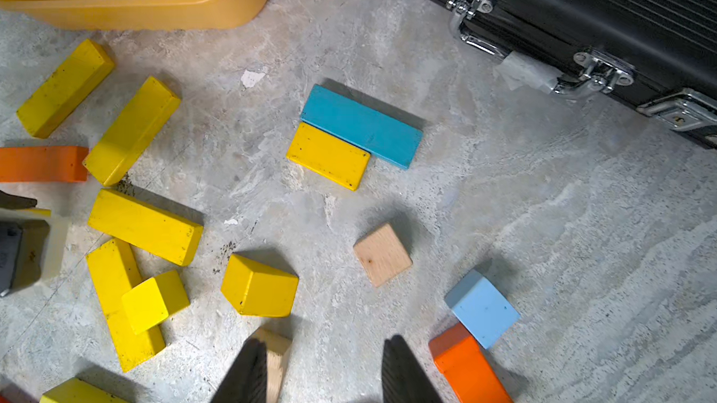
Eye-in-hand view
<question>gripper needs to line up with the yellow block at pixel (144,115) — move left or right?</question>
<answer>left</answer>
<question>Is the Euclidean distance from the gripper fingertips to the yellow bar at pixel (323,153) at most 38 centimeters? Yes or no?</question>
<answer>yes</answer>
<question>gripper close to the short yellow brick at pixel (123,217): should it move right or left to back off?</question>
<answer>right</answer>
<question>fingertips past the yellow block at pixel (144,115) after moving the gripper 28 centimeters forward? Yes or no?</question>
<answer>yes</answer>
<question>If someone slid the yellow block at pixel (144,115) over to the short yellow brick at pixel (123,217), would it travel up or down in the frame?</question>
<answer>down</answer>
